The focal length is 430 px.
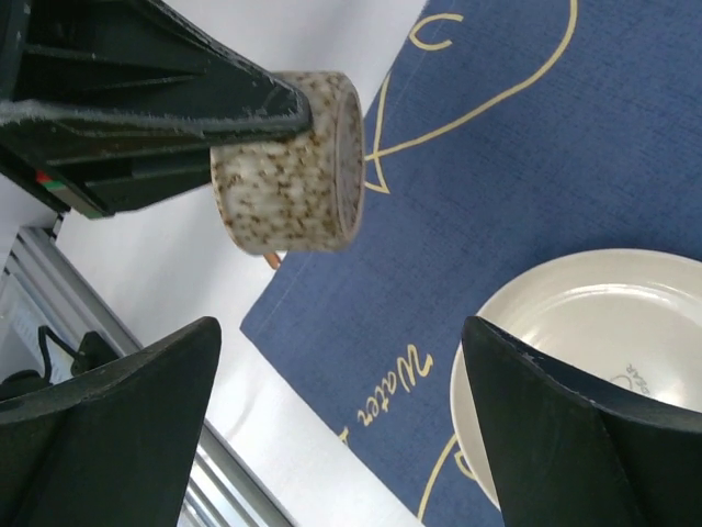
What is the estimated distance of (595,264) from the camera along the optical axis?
0.854 ft

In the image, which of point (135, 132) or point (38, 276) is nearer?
point (135, 132)

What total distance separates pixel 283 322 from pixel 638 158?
0.975 ft

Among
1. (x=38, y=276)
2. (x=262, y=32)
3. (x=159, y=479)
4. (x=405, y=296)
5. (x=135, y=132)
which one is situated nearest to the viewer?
(x=159, y=479)

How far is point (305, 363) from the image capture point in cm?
38.3

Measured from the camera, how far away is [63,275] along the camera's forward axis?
555 millimetres

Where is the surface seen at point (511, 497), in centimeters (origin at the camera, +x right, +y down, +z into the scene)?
(4.0, 5.8, 10.7)

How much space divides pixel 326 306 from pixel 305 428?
0.376 feet

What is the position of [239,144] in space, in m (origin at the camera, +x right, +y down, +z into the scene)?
(-0.035, -0.039, 0.135)

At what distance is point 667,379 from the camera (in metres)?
0.259

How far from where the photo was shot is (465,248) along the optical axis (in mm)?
315

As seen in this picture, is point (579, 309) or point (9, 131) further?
point (579, 309)

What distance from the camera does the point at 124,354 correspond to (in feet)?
1.621

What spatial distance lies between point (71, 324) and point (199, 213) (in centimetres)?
26.2

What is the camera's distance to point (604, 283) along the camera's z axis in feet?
0.875

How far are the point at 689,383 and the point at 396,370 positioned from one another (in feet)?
0.622

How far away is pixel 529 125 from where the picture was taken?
293mm

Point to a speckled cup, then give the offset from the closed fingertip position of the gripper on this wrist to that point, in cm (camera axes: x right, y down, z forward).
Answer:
[291,165], offset (-1.5, -5.2, -1.3)
